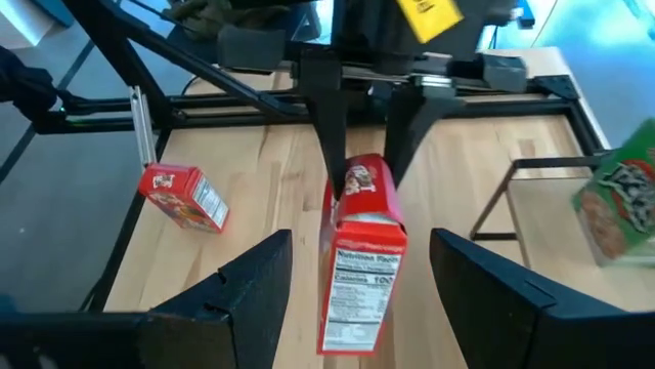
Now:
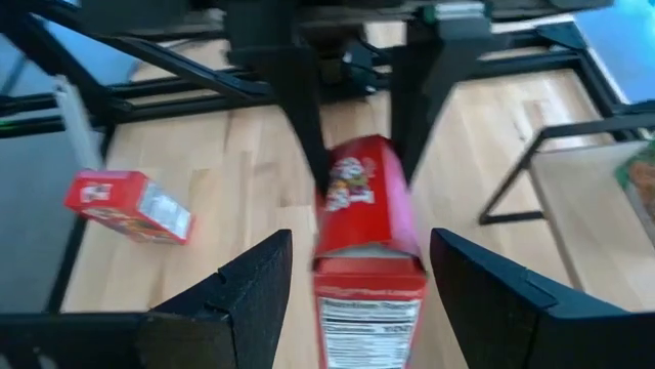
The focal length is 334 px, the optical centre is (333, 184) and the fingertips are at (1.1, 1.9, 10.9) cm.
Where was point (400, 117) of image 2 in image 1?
[392, 145]
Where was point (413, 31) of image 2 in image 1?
[407, 89]
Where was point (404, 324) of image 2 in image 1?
[388, 276]
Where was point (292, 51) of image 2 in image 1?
[335, 91]
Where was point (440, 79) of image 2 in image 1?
[422, 122]
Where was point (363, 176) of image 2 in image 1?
[369, 177]
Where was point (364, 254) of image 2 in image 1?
[368, 219]
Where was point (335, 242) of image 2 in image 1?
[349, 211]
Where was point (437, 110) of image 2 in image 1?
[418, 142]
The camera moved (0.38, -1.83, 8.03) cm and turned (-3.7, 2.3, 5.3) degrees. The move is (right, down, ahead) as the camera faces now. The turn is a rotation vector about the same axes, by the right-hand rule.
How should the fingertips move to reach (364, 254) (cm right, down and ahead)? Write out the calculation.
In image 1: (368, 219)
Lens distortion: small
With the camera's turn undone = (368, 219) rotated by (3.7, -2.3, -5.3) degrees = (356, 195)
Shift in y = 195 - 254 = -59 px
Pixels from centre = 195 - 184 = 11 px
Depth = (focal length * move down - pixels from centre * move ahead) / shift = (334 * (-1.83) - 11 * 8.03) / (-59) = (-611.22 - 88.33) / (-59) = -699.55 / (-59) = 11.9 cm
Right of the camera = (x - centre x) * depth / focal length = (364 - 333) * 11.9 / 334 = 1.1 cm
Down from the camera = (y - centre y) * depth / focal length = (254 - 184) * 11.9 / 334 = 2.5 cm
Offset = (right, down, depth) - fingertips = (1.1, 2.5, 11.9) - (1.1, 1.9, 10.9) = (0.0, 0.6, 1.0) cm
If I closed now, would that point be between the fingertips? maybe
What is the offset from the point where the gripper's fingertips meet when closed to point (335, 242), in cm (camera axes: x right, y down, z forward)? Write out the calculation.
In image 1: (349, 211)
Lens distortion: small
With the camera's turn undone = (349, 211) rotated by (3.7, -2.3, -5.3) degrees = (337, 188)
Shift in y = 188 - 242 = -54 px
Pixels from centre = 188 - 184 = 4 px
Depth = (focal length * move down - pixels from centre * move ahead) / shift = (334 * (-1.83) - 4 * 8.03) / (-54) = (-611.22 - 32.12) / (-54) = -643.34 / (-54) = 11.9 cm
Right of the camera = (x - centre x) * depth / focal length = (335 - 333) * 11.9 / 334 = 0.1 cm
Down from the camera = (y - centre y) * depth / focal length = (242 - 184) * 11.9 / 334 = 2.1 cm
Offset = (right, down, depth) - fingertips = (0.1, 2.1, 11.9) - (1.1, 1.9, 10.9) = (-1.0, 0.2, 1.0) cm
If I closed now, would that point be between the fingertips? maybe
